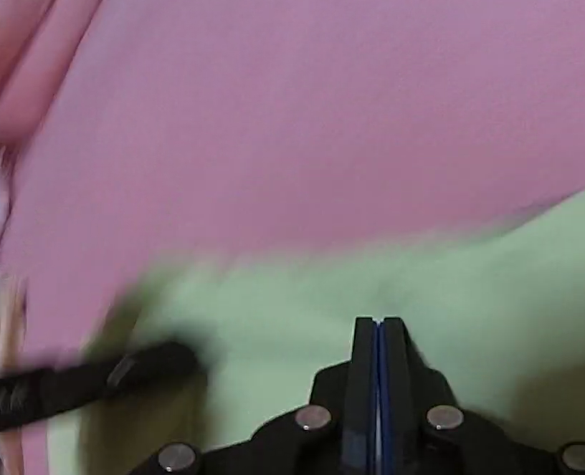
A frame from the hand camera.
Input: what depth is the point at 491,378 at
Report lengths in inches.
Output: roughly 3.7 inches
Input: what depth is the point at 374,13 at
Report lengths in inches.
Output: roughly 6.5 inches
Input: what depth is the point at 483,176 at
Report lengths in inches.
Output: roughly 4.4 inches
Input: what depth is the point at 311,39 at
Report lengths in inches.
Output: roughly 7.6 inches
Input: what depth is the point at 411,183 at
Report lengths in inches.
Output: roughly 5.1 inches
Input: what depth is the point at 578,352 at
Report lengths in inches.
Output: roughly 3.1 inches
